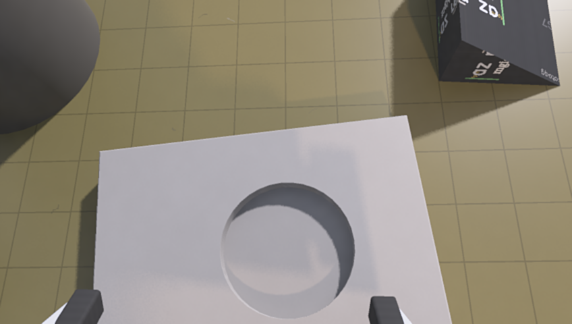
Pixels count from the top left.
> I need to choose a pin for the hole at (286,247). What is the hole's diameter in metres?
0.045
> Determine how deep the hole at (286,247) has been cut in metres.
0.006
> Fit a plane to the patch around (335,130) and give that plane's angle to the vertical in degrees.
90
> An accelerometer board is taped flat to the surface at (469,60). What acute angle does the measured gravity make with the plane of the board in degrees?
0
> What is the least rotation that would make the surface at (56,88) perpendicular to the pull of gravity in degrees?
90
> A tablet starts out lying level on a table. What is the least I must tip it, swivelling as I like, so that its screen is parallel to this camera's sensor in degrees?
20
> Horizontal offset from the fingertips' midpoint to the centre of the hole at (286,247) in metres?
0.022
